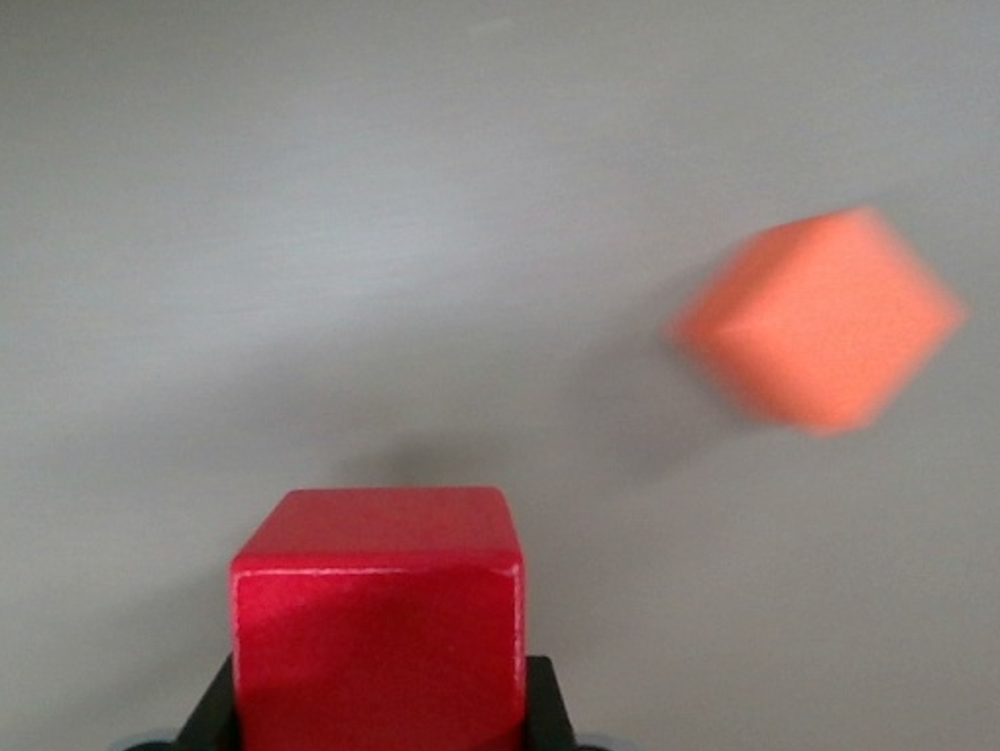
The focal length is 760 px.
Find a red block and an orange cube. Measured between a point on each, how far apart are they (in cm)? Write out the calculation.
Red block: at (376, 598), depth: about 12.6 cm
Orange cube: at (826, 313), depth: about 23.1 cm
Difference in the image plane: about 14.2 cm
Depth difference = 23.1 - 12.6 = 10.5 cm
Straight-line distance = sqrt(difference in the image plane^2 + depth difference^2) = sqrt(14.2^2 + 10.5^2) = 17.7 cm
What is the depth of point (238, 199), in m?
0.25
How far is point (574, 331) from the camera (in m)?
0.27
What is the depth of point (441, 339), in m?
0.26
